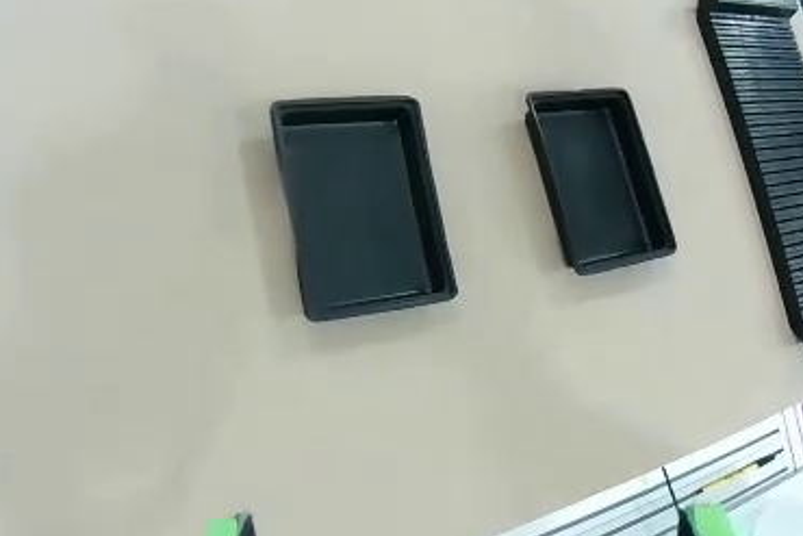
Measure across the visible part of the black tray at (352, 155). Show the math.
Actual size ≈ 12.9 cm
Edge pixels: (291, 214), (434, 189)
Size in pixels = sqrt((434 - 291)^2 + (214 - 189)^2) = 145 px
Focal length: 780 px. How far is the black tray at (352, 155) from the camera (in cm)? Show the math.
Depth = focal length * actual size / size in pixels = 780 * 12.9 / 145 = 69.4 cm
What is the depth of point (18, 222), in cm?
54.4
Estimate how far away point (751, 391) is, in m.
0.866
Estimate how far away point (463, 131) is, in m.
0.752
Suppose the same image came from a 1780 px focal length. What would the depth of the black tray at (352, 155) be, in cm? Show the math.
Depth = focal length * actual size / size in pixels = 1780 * 12.9 / 145 = 158.4 cm
